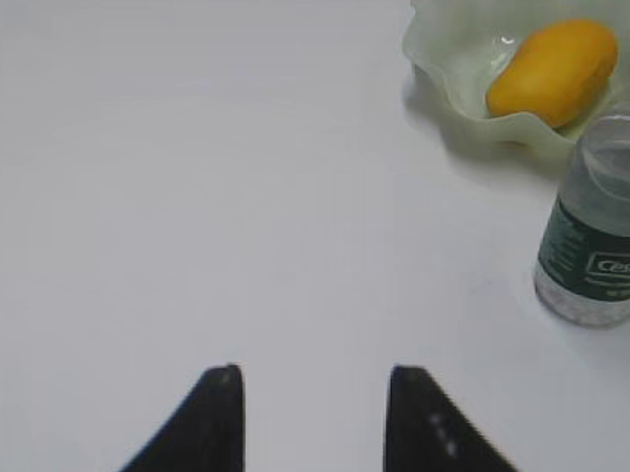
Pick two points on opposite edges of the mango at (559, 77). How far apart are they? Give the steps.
Actual span ≈ 6.4 cm
Edges: (519, 48), (592, 102)
Span in the image = √((592 − 519)² + (102 − 48)²) = 91 px
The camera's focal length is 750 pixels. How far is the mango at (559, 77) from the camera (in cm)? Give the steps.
Distance = focal length × actual span / span in the image = 750 × 6.4 / 91 = 52.7 cm
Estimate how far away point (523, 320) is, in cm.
42.4
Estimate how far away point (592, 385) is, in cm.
39.4
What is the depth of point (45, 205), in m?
0.490
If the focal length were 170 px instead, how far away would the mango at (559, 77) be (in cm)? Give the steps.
Distance = focal length × actual span / span in the image = 170 × 6.4 / 91 = 12.0 cm
